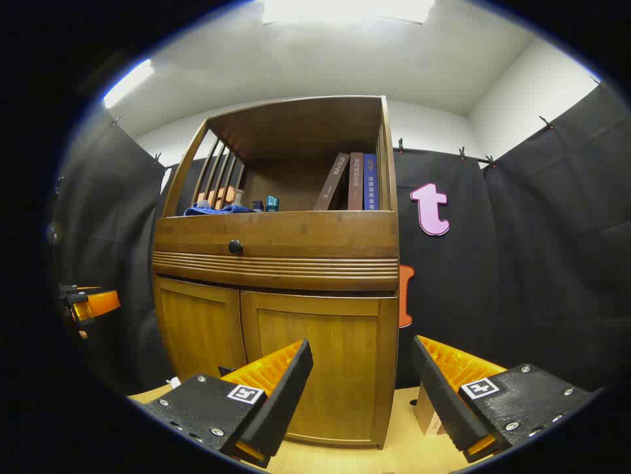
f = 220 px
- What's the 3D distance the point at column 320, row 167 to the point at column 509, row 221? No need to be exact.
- Roughly 97 cm
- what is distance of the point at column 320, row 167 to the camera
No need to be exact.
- Roughly 80 cm
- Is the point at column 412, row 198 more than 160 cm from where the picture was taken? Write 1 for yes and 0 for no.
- 0
